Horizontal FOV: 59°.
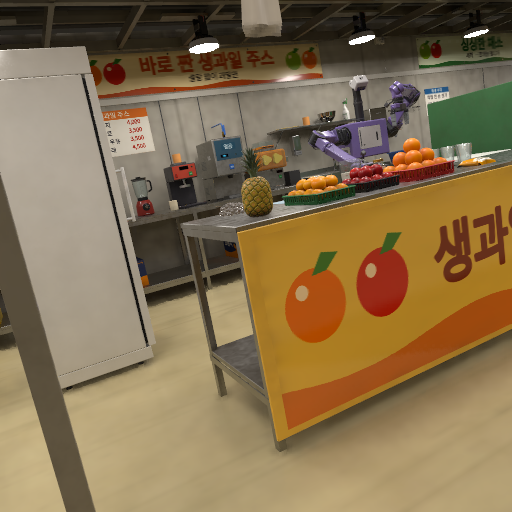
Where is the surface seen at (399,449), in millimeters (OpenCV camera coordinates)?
(524, 706, 1652)

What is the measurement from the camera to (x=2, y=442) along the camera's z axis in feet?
7.385

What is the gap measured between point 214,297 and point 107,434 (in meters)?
2.190

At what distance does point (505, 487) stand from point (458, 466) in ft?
0.501

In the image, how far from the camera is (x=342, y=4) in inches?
180.63

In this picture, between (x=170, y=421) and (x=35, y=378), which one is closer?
(x=35, y=378)

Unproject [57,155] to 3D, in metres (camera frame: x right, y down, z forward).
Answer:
(-1.133, -0.574, 2.585)

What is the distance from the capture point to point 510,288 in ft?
7.482

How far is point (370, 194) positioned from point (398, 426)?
3.058ft

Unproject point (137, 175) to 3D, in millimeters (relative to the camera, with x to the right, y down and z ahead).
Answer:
(-1269, -862, 4850)

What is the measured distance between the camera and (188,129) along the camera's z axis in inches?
199.19

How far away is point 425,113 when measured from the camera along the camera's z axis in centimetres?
663.1

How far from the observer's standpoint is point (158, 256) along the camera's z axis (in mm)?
5025

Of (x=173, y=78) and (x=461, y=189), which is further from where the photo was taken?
(x=173, y=78)

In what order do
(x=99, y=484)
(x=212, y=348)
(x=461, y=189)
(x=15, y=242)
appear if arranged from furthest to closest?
1. (x=212, y=348)
2. (x=461, y=189)
3. (x=99, y=484)
4. (x=15, y=242)

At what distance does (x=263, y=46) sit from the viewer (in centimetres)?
538.1

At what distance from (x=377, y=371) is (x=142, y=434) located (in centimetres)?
110.1

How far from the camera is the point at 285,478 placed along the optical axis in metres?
1.611

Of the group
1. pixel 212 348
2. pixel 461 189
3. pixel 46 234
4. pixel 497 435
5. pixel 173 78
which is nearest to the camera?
pixel 497 435

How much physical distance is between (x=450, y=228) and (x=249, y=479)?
1364 millimetres

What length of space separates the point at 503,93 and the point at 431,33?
2698 mm

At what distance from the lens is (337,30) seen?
583.2 centimetres

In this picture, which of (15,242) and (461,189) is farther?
(461,189)
